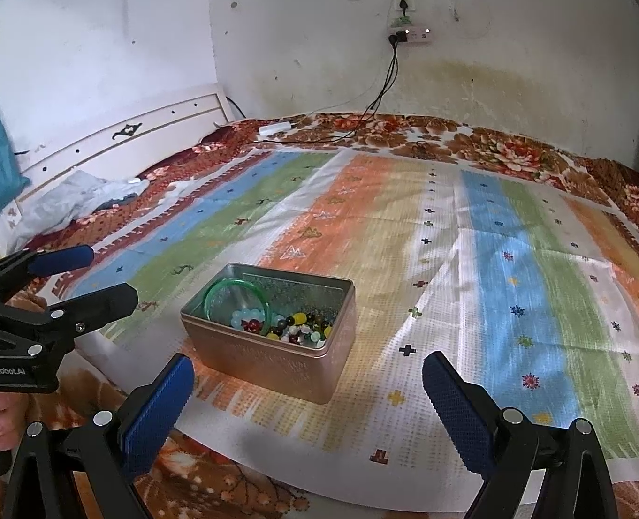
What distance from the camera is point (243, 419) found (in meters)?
0.21

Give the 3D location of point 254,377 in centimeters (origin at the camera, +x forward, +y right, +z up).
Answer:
(23.8, -5.9, -10.5)

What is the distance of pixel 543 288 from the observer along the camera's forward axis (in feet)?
1.07

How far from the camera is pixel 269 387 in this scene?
23.8 cm

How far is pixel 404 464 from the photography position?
16.6 cm

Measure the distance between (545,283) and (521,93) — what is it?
0.93 meters

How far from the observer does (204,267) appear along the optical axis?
40.6 cm

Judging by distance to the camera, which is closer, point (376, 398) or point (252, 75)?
point (376, 398)

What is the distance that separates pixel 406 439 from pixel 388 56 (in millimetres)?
1234

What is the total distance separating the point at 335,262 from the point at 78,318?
1.114 ft

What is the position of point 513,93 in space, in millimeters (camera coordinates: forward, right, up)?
(792, 752, 663)

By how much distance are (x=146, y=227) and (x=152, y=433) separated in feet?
1.98

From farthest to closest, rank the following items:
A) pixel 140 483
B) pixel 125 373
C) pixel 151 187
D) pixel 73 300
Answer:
1. pixel 151 187
2. pixel 125 373
3. pixel 140 483
4. pixel 73 300

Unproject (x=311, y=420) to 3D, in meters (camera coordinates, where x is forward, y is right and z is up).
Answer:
(0.210, -0.006, -0.132)

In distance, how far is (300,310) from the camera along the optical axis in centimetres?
29.9

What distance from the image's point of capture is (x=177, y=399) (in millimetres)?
85

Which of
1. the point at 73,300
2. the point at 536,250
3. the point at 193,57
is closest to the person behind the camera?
the point at 73,300

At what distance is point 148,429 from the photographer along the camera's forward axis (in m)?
0.06

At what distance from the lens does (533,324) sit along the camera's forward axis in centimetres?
27.7

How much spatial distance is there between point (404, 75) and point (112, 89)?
1167mm

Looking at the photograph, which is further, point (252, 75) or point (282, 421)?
point (252, 75)

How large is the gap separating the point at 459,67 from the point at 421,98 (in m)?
0.22

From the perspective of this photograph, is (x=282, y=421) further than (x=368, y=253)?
No
